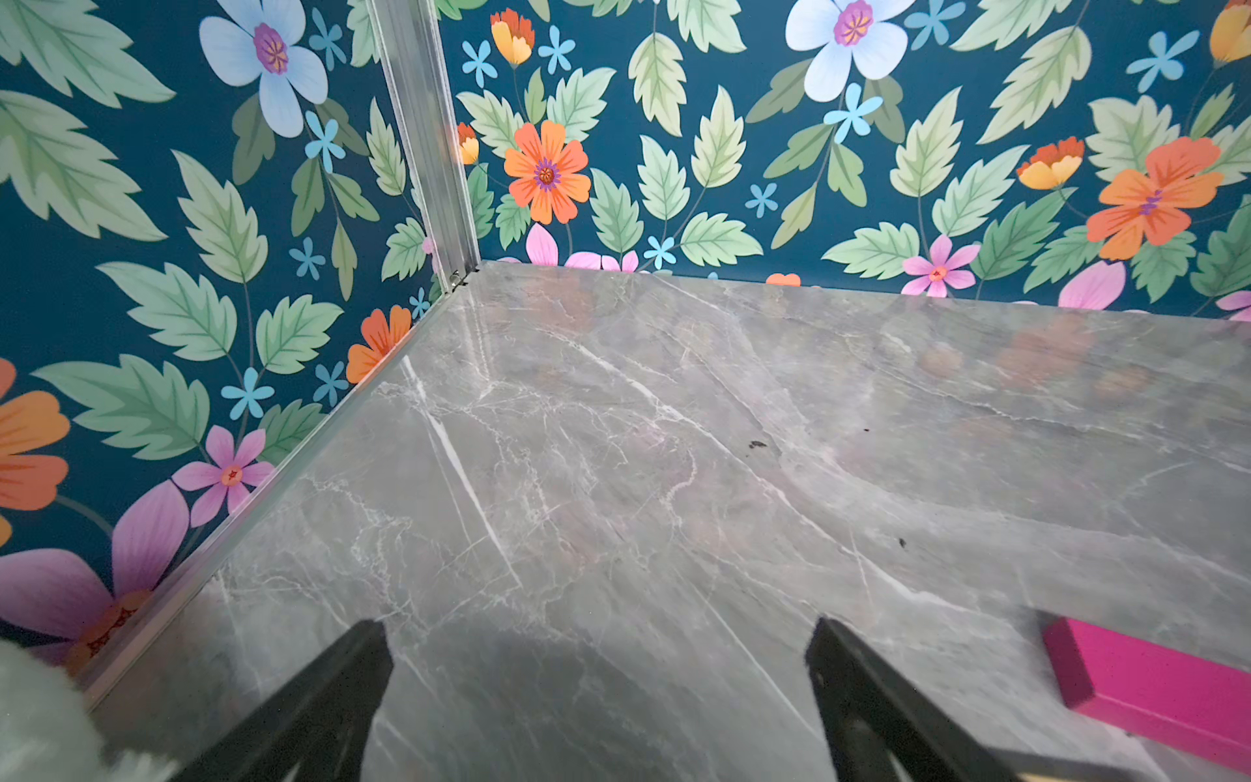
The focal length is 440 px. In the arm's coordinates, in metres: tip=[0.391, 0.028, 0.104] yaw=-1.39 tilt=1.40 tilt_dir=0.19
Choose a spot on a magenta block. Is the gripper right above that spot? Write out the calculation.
Magenta block: pixel (1109, 682)
Going straight down, the gripper lands at: (612, 778)
Offset right in the picture ≈ 0.177 m
Offset up in the picture ≈ 0.022 m
Picture right, in the arm's axes = (cos(yaw), sin(yaw)) = (cos(-1.39), sin(-1.39)) = (0.180, -0.984)
Picture up, in the arm's axes = (-sin(yaw), cos(yaw)) = (0.984, 0.180)
Move = offset right · picture right + offset up · picture up = 0.177 · (0.180, -0.984) + 0.022 · (0.984, 0.180) = (0.054, -0.170) m
New position = tip + move = (0.391, 0.028) + (0.054, -0.170) = (0.445, -0.142) m
Length of the move = √(0.054² + (-0.170)²) = 0.178 m
Lined up (within 0.02 m)? 0.178 ≥ 0.02, so no
